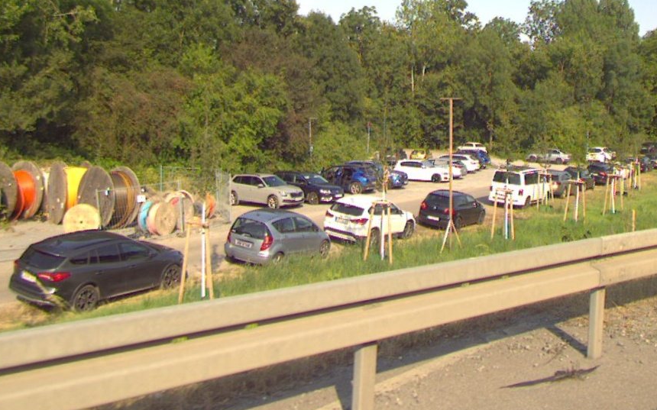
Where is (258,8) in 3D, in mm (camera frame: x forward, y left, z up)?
(57963, 5433, 14695)

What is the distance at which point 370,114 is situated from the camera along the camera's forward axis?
2919 inches

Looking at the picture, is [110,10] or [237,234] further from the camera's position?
[110,10]

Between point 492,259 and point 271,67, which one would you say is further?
point 271,67

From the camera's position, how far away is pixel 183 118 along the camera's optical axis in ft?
127

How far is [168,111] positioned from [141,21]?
30.3ft

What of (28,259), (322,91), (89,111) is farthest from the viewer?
(322,91)

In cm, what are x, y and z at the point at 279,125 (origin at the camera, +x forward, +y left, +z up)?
(4603, 294, 467)

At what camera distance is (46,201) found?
31515mm

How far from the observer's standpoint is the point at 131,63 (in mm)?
45669

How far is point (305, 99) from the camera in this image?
2079 inches

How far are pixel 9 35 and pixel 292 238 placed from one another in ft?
51.3

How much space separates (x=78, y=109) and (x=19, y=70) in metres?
7.09

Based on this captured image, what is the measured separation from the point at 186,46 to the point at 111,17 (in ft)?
15.2

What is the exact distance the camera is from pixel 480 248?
76.7 feet

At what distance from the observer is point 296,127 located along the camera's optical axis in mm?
49030

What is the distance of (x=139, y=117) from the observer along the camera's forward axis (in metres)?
39.1

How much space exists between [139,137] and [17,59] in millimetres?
7793

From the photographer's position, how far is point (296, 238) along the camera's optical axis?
23.2 metres

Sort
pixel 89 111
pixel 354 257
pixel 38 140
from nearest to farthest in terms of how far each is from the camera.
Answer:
pixel 354 257
pixel 89 111
pixel 38 140

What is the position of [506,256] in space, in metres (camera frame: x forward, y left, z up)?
(21.97, -5.13, -1.40)

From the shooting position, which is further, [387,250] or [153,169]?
[153,169]

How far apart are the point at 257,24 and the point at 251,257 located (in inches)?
1561
